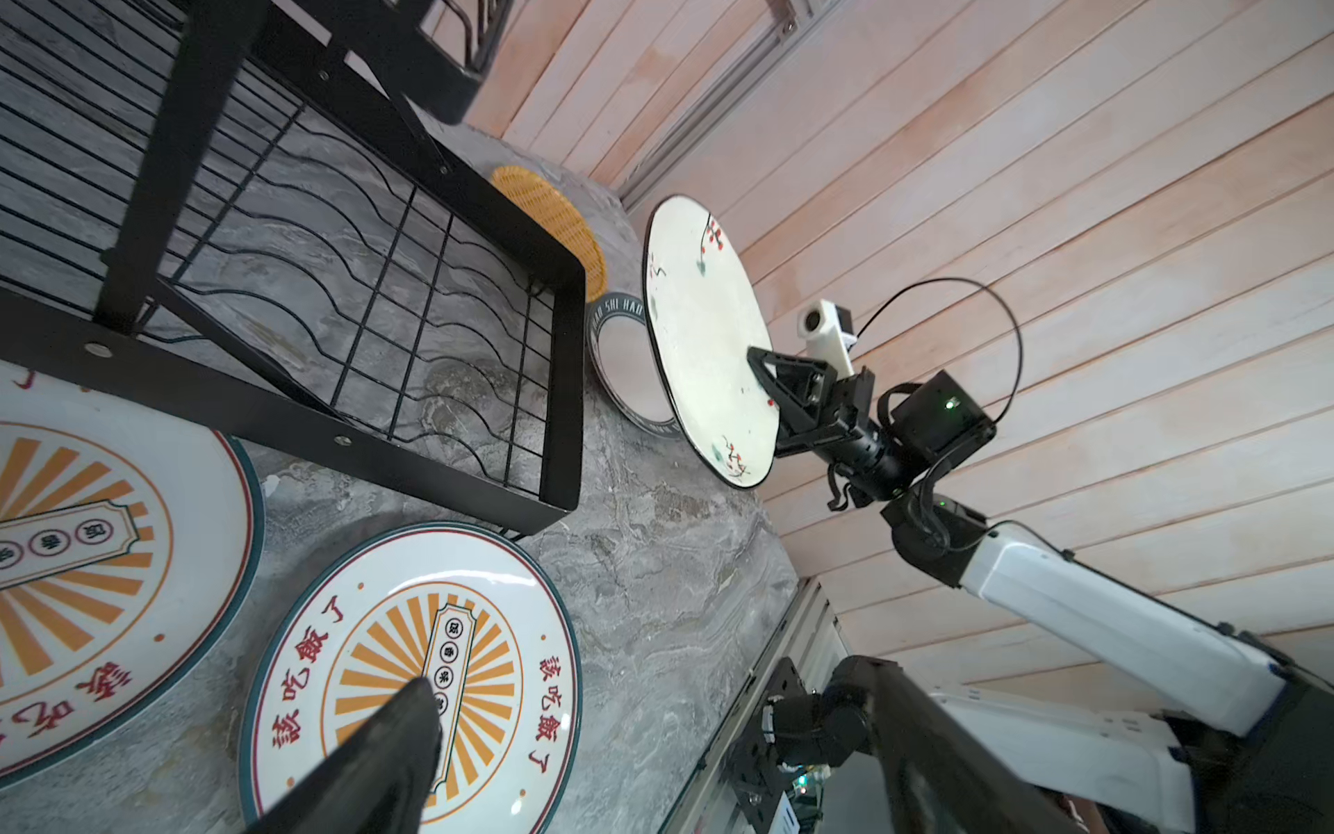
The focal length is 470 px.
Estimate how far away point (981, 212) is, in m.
0.638
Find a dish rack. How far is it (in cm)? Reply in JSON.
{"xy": [266, 267], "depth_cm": 32.4}
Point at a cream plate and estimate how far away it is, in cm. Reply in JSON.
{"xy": [438, 603], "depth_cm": 31.7}
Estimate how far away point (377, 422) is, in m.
0.340
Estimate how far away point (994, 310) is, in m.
0.648
